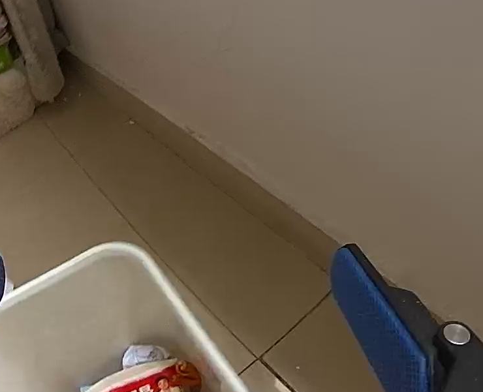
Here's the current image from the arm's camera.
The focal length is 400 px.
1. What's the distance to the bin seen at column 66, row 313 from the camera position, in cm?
36.7 centimeters
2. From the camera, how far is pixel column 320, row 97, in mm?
411 millimeters
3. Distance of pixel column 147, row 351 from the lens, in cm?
46.1 centimeters
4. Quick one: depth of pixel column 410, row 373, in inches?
2.8 inches
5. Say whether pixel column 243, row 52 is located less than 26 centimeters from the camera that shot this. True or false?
false
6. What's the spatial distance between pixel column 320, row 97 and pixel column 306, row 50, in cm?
5.2 centimeters
